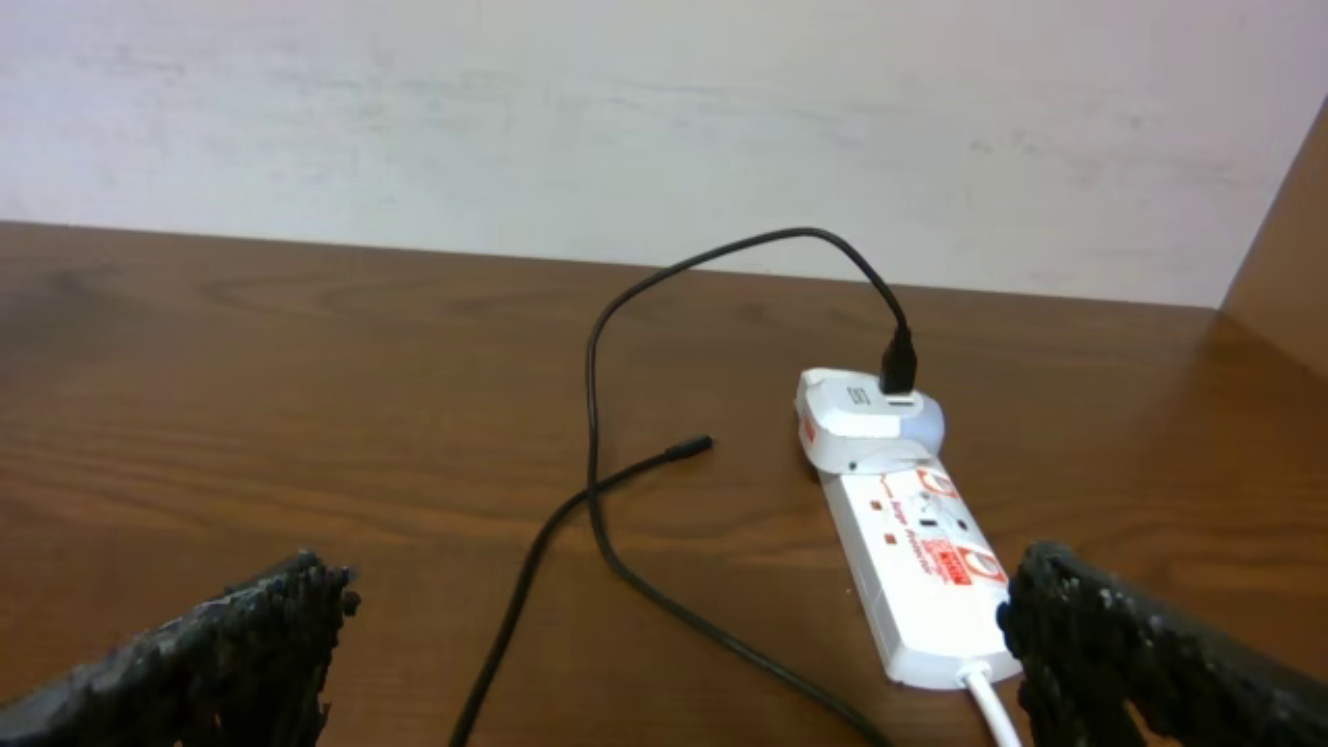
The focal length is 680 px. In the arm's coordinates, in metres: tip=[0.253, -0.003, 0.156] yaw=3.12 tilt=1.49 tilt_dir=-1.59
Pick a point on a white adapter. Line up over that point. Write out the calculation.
White adapter: pixel (855, 416)
Where the gripper would land: below the picture
Offset right in the picture ≈ 0.105 m
Offset up in the picture ≈ 0.225 m
Picture right, in the arm's axes = (cos(yaw), sin(yaw)) = (cos(3.12), sin(3.12)) = (-1.000, 0.022)
Picture up, in the arm's axes = (-sin(yaw), cos(yaw)) = (-0.022, -1.000)
Move = offset right * picture right + offset up * picture up = 0.105 * (-1.000, 0.022) + 0.225 * (-0.022, -1.000) = (-0.110, -0.223) m
New position = tip + move = (0.253, -0.003) + (-0.110, -0.223) = (0.143, -0.226) m
Length of the move = sqrt((-0.110)^2 + (-0.223)^2) = 0.249 m
Lined up before the move (within 0.02 m)? 0.249 >= 0.02, so no
